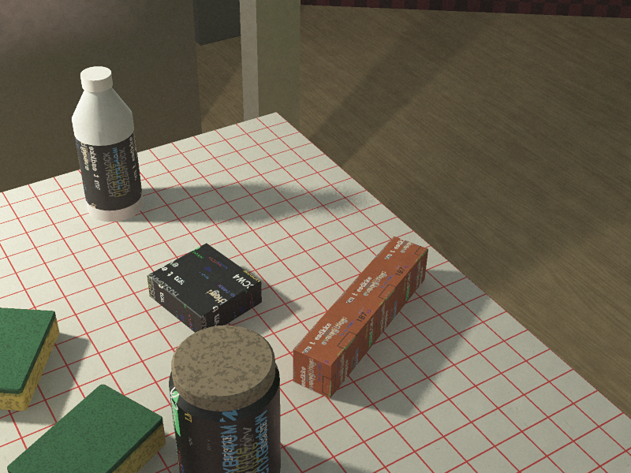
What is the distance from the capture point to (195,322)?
0.81 m

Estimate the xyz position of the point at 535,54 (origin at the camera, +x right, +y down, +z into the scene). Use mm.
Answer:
(837, -692, 3381)

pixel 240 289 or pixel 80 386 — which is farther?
pixel 240 289

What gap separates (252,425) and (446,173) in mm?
2181

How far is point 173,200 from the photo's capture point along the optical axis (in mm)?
986

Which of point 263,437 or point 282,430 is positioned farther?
point 282,430

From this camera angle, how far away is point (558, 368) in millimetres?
793

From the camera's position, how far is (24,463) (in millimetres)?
661

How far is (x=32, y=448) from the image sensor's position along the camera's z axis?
673 mm

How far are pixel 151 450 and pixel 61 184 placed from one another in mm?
412

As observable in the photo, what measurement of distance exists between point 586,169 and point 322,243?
6.635 ft

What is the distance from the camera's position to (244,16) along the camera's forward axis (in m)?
2.19

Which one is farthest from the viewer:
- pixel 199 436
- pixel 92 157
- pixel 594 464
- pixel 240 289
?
pixel 92 157

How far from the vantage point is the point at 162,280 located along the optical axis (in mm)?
836

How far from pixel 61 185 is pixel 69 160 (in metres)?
0.34

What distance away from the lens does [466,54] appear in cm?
337.1

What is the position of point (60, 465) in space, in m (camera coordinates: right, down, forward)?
(-0.190, 0.171, 0.661)
